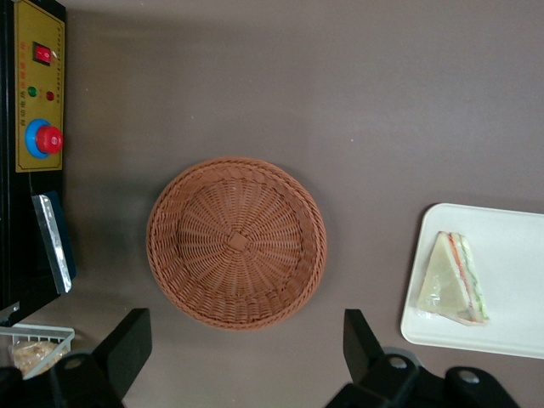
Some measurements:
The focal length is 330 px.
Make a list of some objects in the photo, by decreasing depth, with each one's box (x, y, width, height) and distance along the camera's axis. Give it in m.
1. white plastic basket: [0, 324, 75, 55]; 0.619 m
2. round brown wicker basket: [147, 157, 179, 173]; 0.571 m
3. white rectangular tray: [401, 203, 143, 156]; 0.569 m
4. wrapped triangle sandwich: [417, 231, 72, 95]; 0.527 m

